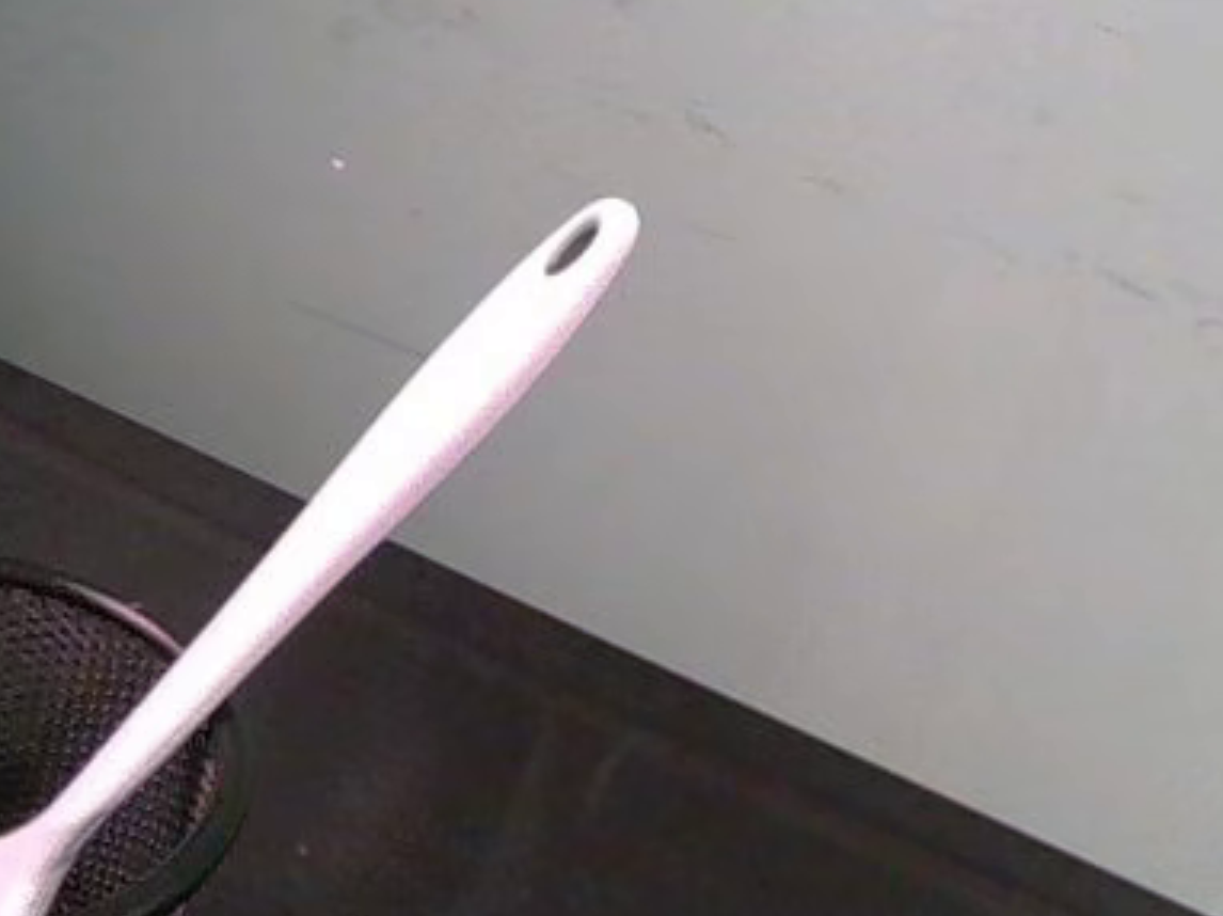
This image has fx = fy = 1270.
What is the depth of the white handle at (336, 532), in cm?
19.2
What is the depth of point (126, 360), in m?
0.829
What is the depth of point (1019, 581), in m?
0.700
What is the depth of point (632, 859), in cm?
35.5
